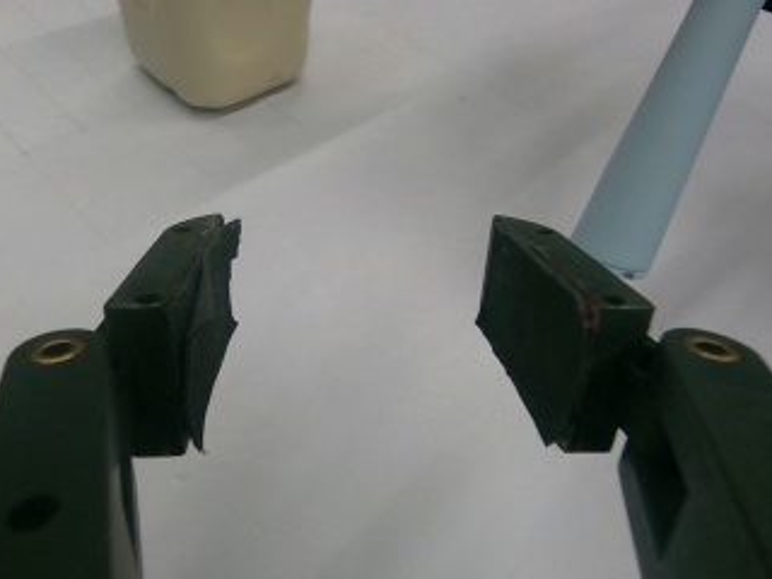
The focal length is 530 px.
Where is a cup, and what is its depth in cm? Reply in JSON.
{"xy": [218, 42], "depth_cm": 24.5}
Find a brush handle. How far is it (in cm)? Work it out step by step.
Position in the image: (664, 133)
Edge pixels: (638, 111), (701, 143)
Apparent span = sqrt((701 - 638)^2 + (143 - 111)^2) = 71 px
True span ≈ 2.4 cm
Distance = focal length * true span / apparent span = 530 * 2.4 / 71 = 17.9 cm
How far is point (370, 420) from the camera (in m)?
0.188
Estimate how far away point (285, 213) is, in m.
0.244
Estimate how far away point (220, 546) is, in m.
0.159
